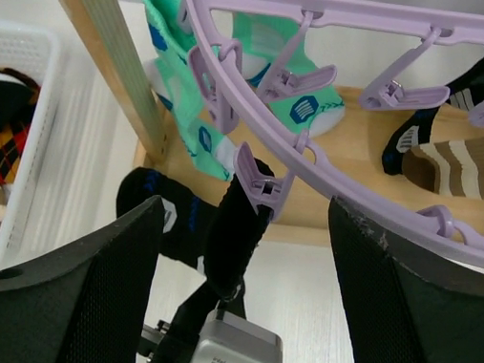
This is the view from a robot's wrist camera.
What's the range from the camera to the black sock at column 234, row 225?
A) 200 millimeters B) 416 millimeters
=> A)
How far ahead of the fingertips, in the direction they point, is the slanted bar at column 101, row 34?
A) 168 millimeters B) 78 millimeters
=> A)
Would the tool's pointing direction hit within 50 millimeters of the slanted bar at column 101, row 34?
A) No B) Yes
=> A)
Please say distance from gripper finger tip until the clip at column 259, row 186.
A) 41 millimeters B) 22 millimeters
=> A)
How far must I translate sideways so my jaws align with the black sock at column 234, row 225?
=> left: 6 millimeters
